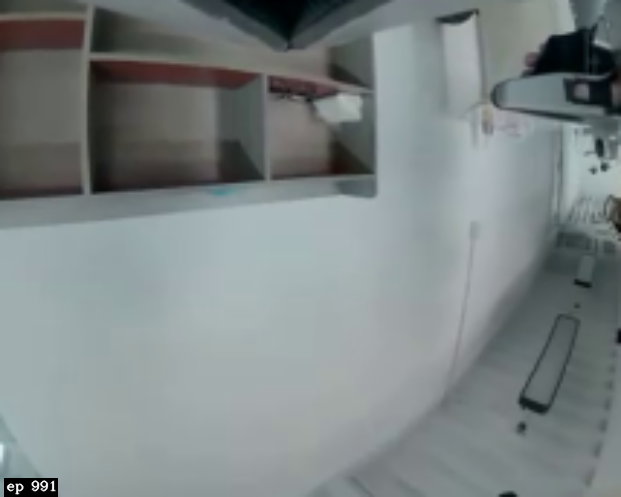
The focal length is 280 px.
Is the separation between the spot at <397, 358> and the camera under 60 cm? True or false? false
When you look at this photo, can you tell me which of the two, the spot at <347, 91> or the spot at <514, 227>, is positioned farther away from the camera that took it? spot at <514, 227>
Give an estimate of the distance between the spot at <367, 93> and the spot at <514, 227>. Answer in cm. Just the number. 206.4
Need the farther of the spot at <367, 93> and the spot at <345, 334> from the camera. spot at <345, 334>
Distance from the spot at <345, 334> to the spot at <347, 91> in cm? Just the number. 75.6
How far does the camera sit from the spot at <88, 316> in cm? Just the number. 48.2
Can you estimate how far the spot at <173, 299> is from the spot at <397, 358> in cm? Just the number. 100.9
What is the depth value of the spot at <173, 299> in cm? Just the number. 58.4
